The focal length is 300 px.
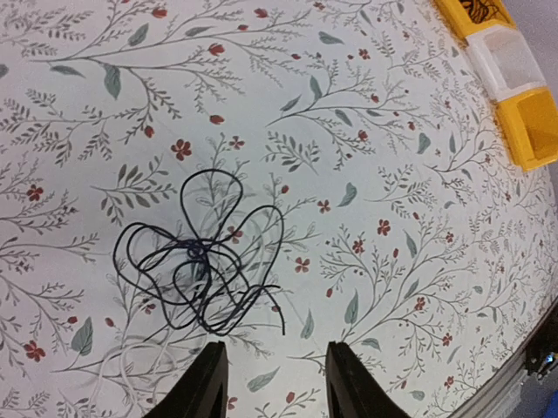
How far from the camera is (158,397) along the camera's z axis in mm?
188

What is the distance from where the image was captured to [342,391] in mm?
77

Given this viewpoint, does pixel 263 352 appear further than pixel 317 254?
No

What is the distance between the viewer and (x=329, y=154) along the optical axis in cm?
26.8

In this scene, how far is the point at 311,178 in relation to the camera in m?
0.258

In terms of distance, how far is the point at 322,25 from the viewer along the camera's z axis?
29.4cm

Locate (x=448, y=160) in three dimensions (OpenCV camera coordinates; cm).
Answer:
(21.4, -5.5, 32.5)

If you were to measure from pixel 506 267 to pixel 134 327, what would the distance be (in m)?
0.474

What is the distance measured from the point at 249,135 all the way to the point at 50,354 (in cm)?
24.7

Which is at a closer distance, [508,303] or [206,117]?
[206,117]

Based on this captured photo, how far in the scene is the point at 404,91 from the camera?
1.045 feet

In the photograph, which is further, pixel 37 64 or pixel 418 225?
pixel 418 225

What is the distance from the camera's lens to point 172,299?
0.206 metres

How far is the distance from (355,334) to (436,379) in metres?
0.148

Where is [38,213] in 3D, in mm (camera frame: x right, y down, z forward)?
(-184, 7, 180)

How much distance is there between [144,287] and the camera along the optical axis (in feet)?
0.658

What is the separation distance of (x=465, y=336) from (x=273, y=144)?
0.328 metres
